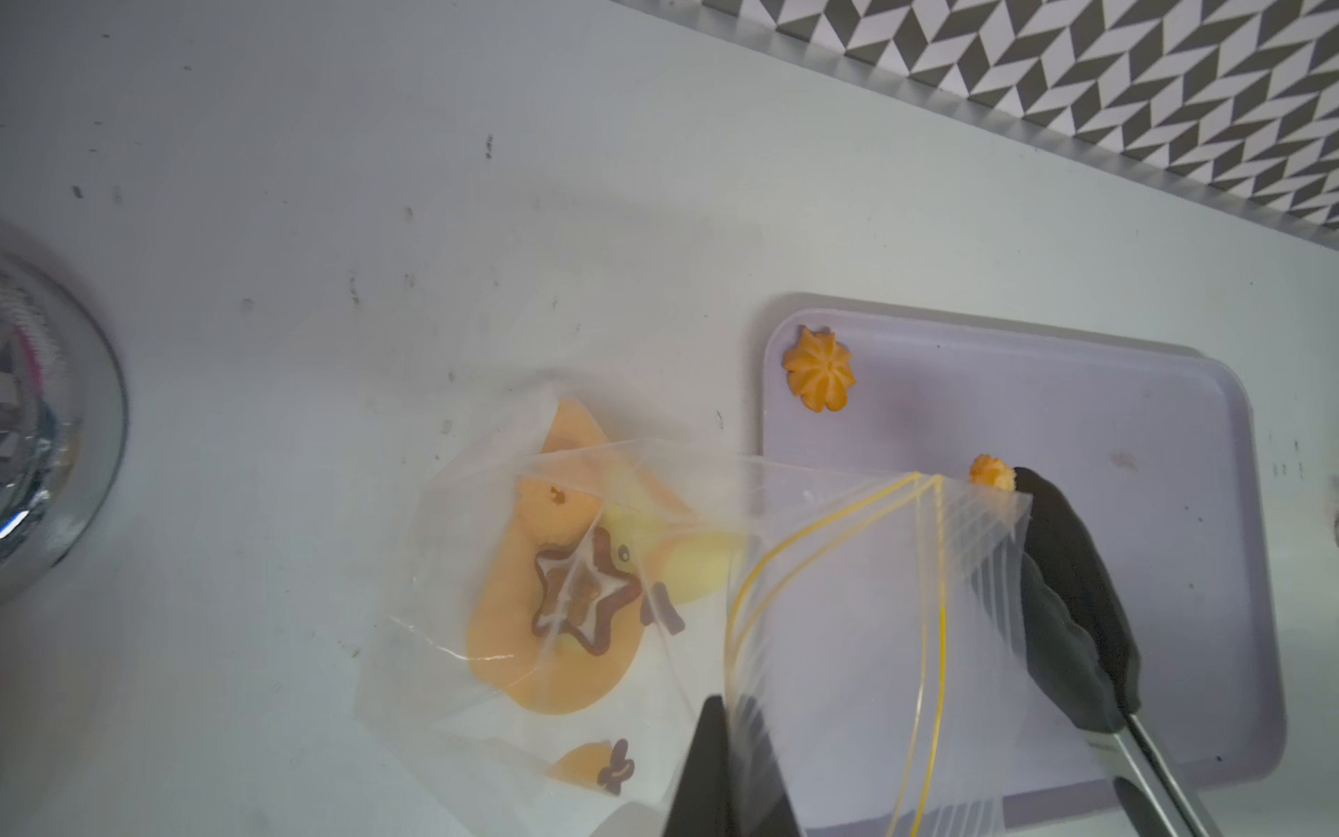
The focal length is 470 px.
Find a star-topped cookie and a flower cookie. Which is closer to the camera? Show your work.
Star-topped cookie: at (580, 593), depth ≈ 21.3 cm
Flower cookie: at (818, 368), depth ≈ 27.4 cm
Comparison: 21.3 < 27.4
Closer to the camera: star-topped cookie
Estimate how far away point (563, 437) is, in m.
0.240
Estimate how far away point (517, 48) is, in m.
0.266
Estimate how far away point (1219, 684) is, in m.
0.329
